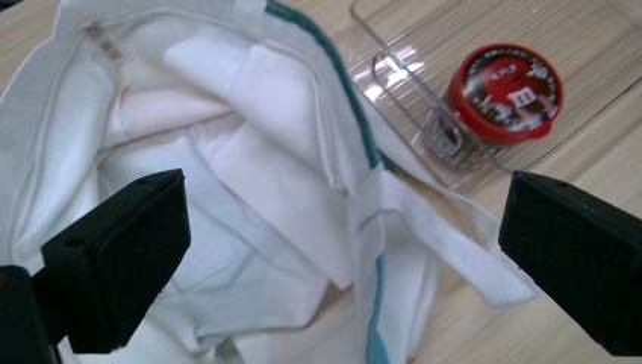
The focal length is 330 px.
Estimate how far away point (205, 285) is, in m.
0.24
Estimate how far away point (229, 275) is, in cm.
24.7
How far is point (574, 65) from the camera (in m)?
0.30
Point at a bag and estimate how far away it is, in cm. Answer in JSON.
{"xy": [197, 87], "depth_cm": 26.0}
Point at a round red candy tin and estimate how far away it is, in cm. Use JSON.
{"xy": [504, 90], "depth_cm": 19.7}
